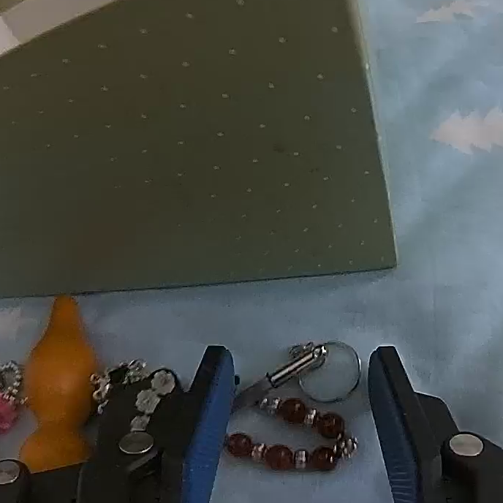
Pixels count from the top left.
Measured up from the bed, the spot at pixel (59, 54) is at 97 mm.
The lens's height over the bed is 124 mm.
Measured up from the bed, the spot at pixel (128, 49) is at 92 mm.
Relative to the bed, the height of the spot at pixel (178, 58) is 87 mm.
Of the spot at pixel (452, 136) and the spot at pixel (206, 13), the spot at pixel (452, 136) is lower.
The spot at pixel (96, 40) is 97 mm above the bed.
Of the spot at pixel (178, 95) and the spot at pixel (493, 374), the spot at pixel (178, 95) is higher.
